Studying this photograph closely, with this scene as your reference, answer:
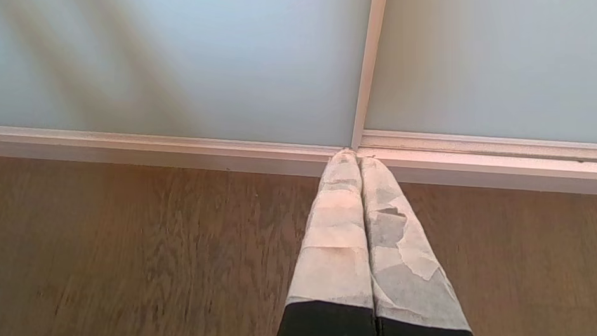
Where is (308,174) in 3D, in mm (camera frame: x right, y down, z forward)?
(21, 14, 811)

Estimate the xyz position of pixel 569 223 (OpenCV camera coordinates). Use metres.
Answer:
(0.531, 0.108, 0.763)

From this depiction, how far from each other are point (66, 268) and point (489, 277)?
76.8 cm

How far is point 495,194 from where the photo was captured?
78.8 cm

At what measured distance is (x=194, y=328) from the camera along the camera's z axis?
68.8 centimetres

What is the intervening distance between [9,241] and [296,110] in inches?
23.14

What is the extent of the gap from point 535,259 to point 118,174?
82.4 cm

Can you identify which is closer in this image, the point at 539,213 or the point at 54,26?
the point at 54,26

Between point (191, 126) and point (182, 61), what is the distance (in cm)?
16.8

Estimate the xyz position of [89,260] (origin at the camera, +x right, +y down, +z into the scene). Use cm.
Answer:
(-37.9, 16.8, 75.0)

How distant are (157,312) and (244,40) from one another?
47.7 centimetres

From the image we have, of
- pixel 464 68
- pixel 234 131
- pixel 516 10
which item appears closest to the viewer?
pixel 516 10

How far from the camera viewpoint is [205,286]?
72.2 cm

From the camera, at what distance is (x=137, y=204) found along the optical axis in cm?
80.1

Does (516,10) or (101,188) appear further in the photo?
(101,188)

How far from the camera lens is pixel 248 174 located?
2.698ft

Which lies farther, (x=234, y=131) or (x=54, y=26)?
(x=234, y=131)

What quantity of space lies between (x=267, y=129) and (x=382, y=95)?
219 millimetres

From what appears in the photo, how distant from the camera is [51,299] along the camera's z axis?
0.718m

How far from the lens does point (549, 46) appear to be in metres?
0.485

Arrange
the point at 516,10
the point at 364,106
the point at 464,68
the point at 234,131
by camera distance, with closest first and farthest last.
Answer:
the point at 516,10 < the point at 464,68 < the point at 364,106 < the point at 234,131

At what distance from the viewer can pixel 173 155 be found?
31.37 inches

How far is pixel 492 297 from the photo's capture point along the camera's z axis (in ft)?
2.306
